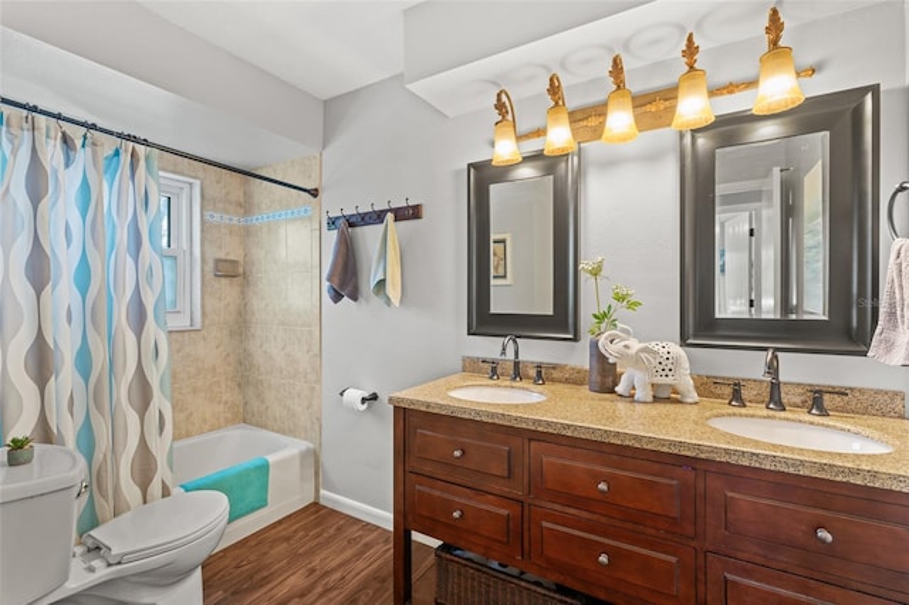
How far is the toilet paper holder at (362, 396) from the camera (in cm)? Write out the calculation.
Endpoints: (339, 391), (378, 399)
Actual span ≈ 22.4 cm
Span in the image = √((378 − 339)² + (399 − 391)²) = 40 px
Focal length ≈ 420 px
Depth = focal length × actual span / span in the image = 420 × 22.4 / 40 = 235.2 cm
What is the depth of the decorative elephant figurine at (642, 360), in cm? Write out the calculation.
Endpoints: (601, 352), (694, 384)
Actual span ≈ 35.1 cm
Span in the image = √((694 − 601)² + (384 − 352)²) = 98 px
Depth = focal length × actual span / span in the image = 420 × 35.1 / 98 = 150.4 cm
